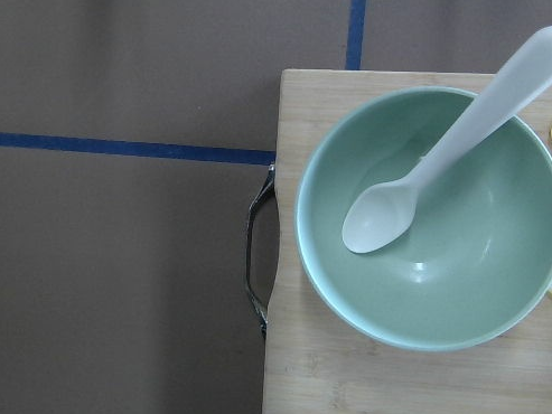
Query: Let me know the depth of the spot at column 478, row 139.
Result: Roughly 10.3 inches from the viewpoint.
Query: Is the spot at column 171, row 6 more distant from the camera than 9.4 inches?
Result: Yes.
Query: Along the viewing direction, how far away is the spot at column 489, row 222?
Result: Close to 11.7 inches.
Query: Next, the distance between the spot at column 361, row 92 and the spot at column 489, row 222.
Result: approx 4.5 inches
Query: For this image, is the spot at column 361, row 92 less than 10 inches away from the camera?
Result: No.
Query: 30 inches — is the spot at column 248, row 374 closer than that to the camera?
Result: Yes.
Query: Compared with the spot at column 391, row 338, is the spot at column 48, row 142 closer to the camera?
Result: No.
